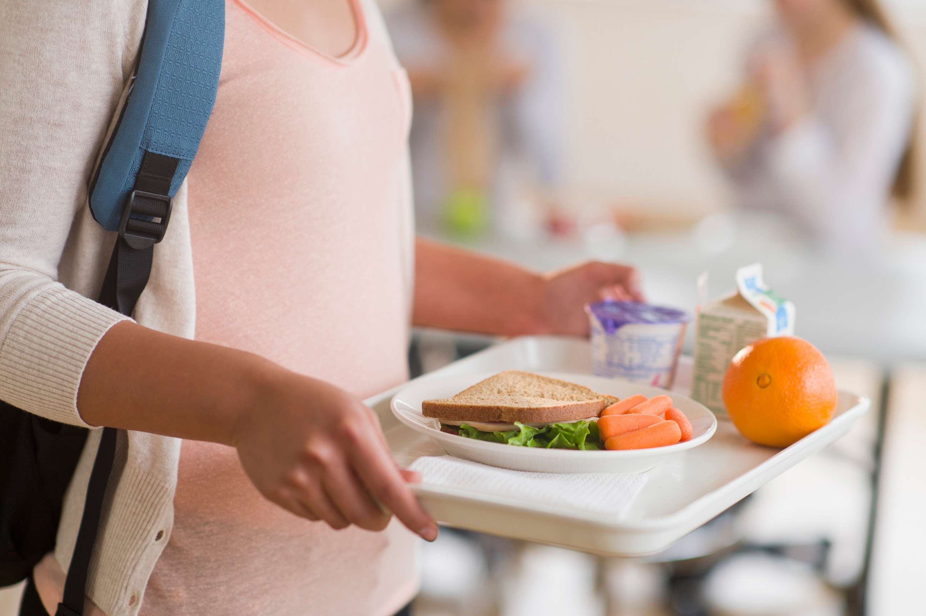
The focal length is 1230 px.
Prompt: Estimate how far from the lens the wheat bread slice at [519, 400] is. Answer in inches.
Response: 32.8 in

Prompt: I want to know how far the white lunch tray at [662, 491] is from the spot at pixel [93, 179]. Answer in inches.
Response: 15.9 in

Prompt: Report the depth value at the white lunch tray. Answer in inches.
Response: 30.4 in

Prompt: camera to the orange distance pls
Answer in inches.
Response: 33.0 in

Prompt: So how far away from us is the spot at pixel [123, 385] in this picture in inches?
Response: 28.1 in

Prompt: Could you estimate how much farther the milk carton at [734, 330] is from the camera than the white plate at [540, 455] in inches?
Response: 6.4 in

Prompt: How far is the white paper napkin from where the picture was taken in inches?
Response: 29.2 in

